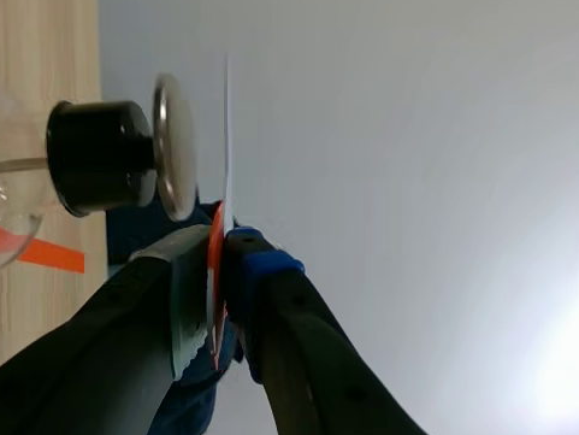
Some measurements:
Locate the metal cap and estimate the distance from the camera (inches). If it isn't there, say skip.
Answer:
(175, 146), 6.2 inches
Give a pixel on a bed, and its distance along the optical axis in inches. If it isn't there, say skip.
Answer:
skip
